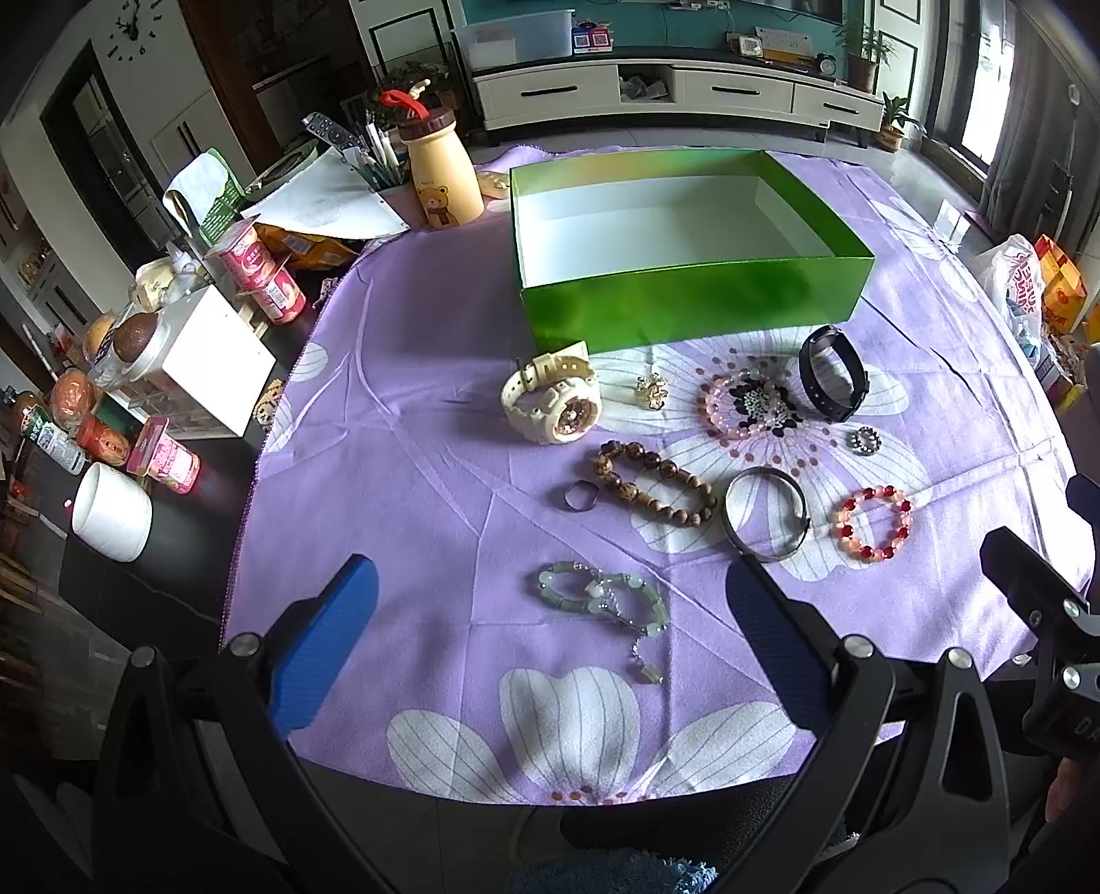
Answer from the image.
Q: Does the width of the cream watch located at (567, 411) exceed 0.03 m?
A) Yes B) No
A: A)
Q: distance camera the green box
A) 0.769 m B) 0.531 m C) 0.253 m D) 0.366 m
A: D)
